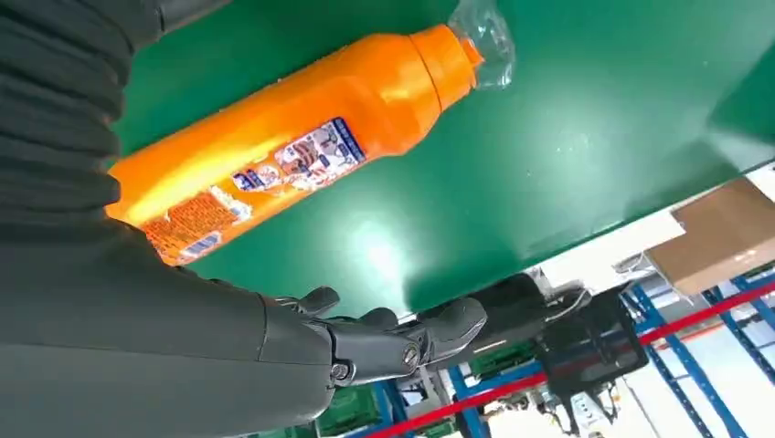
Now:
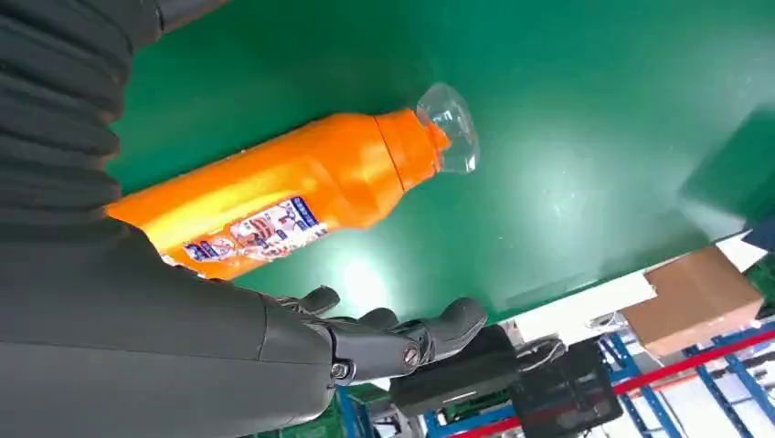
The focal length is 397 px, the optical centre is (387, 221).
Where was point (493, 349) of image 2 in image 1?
[523, 296]
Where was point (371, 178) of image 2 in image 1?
[410, 96]
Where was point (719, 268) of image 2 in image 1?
[749, 199]
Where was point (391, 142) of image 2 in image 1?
[428, 59]
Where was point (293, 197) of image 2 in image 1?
[335, 118]
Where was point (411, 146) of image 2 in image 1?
[447, 61]
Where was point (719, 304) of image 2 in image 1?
[750, 236]
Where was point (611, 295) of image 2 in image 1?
[638, 234]
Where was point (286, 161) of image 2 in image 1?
[325, 85]
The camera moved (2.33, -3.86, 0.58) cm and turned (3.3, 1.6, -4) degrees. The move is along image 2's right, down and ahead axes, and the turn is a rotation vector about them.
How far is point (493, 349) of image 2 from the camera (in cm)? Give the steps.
Match in image 1: (523, 296)
Lens distortion: small
Corrected for the turn = (523, 296) rotated by (-3.3, -1.6, 4) degrees = (506, 328)
Parallax in y = 328 - 349 = -21 px
Pixels from centre = 328 - 221 = 107 px
Depth = (focal length * move down - pixels from centre * move ahead) / parallax = (397 * (-3.86) - 107 * 0.58) / (-21) = (-1532.42 - 62.06) / (-21) = -1594.48 / (-21) = 75.9 cm
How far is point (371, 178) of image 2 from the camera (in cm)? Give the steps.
Match in image 1: (410, 96)
Lens distortion: small
Corrected for the turn = (410, 96) rotated by (-3.3, -1.6, 4) degrees = (406, 122)
Parallax in y = 122 - 178 = -56 px
Pixels from centre = 122 - 221 = -99 px
Depth = (focal length * move down - pixels from centre * move ahead) / parallax = (397 * (-3.86) - (-99) * 0.58) / (-56) = (-1532.42 - (-57.42)) / (-56) = -1475 / (-56) = 26.3 cm
